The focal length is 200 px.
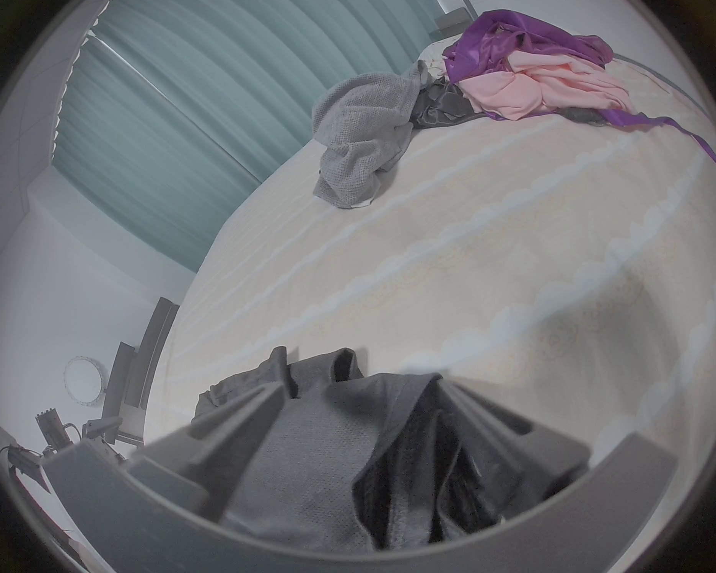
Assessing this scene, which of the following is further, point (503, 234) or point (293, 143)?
point (293, 143)

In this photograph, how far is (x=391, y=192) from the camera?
0.203 metres

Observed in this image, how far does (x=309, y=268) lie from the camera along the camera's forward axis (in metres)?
0.219

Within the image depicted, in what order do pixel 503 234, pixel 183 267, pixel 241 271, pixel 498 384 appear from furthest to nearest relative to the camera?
pixel 183 267 > pixel 241 271 > pixel 503 234 > pixel 498 384

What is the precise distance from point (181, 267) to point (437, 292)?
109.57 inches

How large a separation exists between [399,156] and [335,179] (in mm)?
103

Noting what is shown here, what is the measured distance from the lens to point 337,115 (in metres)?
0.202

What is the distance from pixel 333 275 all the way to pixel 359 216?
7.6cm

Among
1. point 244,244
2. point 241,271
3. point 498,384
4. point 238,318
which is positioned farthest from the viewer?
point 244,244

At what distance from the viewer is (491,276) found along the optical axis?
0.104 m

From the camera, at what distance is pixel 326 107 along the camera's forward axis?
22.5 cm

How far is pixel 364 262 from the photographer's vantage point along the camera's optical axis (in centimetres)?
17.2

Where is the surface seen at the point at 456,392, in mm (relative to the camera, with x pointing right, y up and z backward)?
(44, -48, -78)

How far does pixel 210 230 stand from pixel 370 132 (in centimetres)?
203.0

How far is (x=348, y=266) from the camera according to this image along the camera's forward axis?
18.2cm

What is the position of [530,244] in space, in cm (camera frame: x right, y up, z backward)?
(10.6, 2.5, -9.7)

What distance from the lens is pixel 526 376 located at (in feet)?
0.233

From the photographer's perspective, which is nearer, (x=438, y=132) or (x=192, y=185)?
(x=438, y=132)

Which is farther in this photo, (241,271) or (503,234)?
(241,271)

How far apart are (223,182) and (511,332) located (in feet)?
6.008

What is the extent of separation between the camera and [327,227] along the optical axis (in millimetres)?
242

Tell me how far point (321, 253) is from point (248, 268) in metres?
0.215

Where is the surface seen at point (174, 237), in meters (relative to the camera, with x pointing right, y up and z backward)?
(-1.925, 0.517, -1.581)
